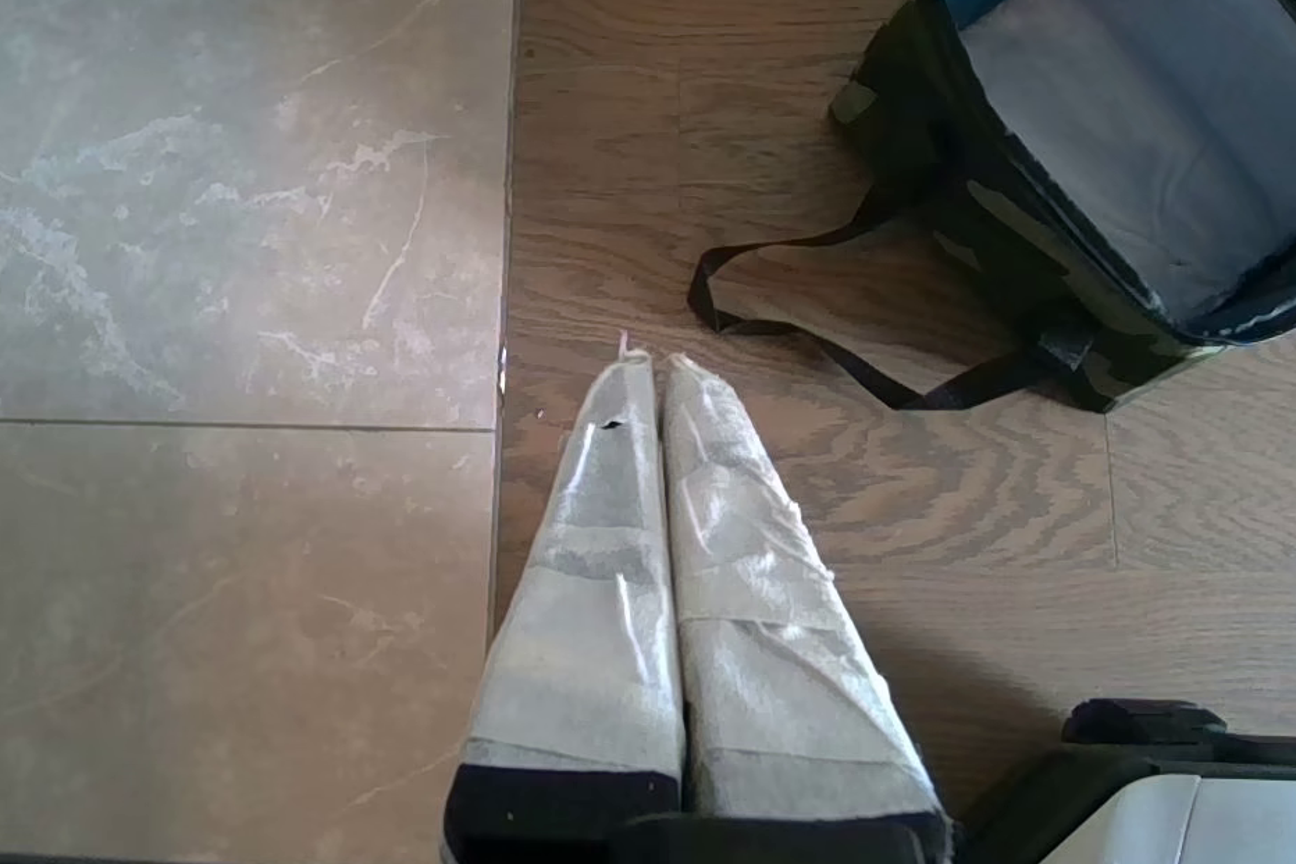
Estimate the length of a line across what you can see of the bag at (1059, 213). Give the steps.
Physical span: about 26.8 cm
Edges: (899, 10), (1181, 369)
Span in pixels = sqrt((1181 - 899)^2 + (369 - 10)^2) = 457 px
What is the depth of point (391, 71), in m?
0.724
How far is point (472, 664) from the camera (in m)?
0.625
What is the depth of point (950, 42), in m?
0.521
